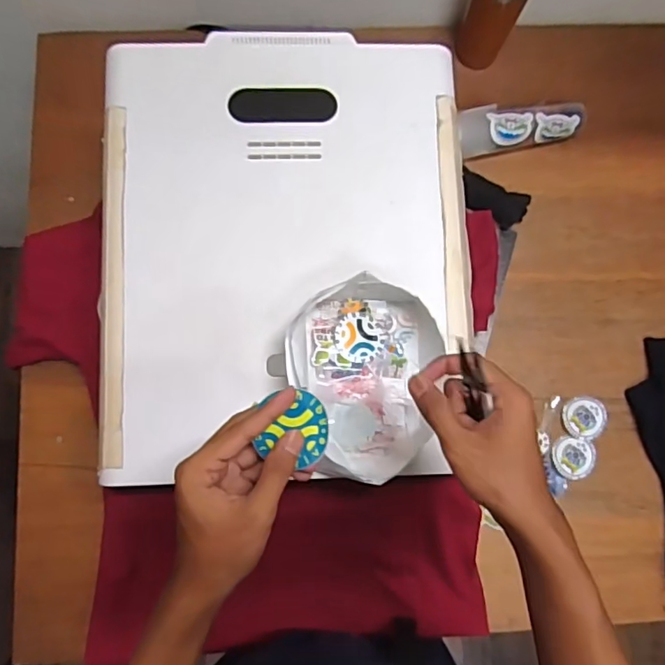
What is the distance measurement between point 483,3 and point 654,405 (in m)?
0.59

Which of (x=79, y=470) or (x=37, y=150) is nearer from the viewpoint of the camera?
(x=79, y=470)

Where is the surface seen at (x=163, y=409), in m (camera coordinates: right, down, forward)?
(-0.179, 0.084, 0.560)

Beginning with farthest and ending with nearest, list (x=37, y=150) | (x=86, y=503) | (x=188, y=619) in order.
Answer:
(x=37, y=150)
(x=86, y=503)
(x=188, y=619)

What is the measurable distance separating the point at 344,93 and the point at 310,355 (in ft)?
1.03

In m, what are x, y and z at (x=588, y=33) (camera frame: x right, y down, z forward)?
(0.393, -0.450, 0.914)

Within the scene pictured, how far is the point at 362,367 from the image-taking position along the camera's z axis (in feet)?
1.86

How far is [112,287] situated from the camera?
1.940 ft

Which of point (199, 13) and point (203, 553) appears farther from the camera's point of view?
point (199, 13)

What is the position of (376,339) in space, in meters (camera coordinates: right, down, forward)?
(0.046, 0.011, 0.579)

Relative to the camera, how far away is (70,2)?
0.94 meters

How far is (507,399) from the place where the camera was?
390 millimetres

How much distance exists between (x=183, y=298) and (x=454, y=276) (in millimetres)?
298

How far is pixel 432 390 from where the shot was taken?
1.345 ft

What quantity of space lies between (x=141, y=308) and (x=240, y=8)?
64.2 centimetres

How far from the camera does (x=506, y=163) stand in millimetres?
862

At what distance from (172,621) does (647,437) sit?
0.67 m

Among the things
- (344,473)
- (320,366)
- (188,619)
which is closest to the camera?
(188,619)

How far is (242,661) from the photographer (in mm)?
504

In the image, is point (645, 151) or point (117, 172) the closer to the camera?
point (117, 172)

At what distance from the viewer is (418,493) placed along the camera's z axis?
63.7 centimetres

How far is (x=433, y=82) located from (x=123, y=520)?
633 mm

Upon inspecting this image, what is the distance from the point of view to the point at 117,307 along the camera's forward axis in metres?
0.58
